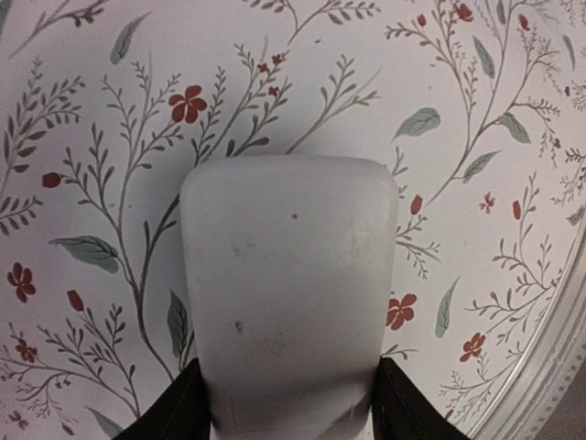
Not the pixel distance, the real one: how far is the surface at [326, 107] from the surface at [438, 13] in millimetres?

About 81 mm.

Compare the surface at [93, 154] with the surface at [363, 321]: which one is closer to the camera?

The surface at [363, 321].

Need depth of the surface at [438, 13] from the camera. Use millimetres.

About 118 mm.

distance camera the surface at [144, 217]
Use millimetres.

About 106 mm.

